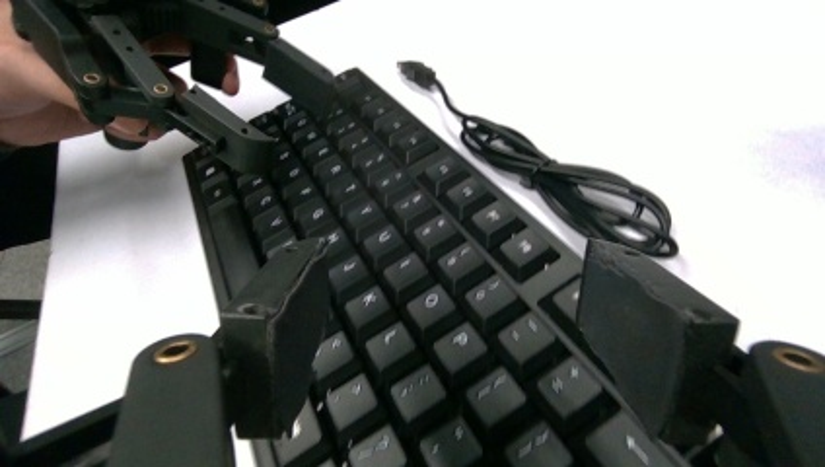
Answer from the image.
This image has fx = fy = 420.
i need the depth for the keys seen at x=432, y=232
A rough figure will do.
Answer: 0.17 m
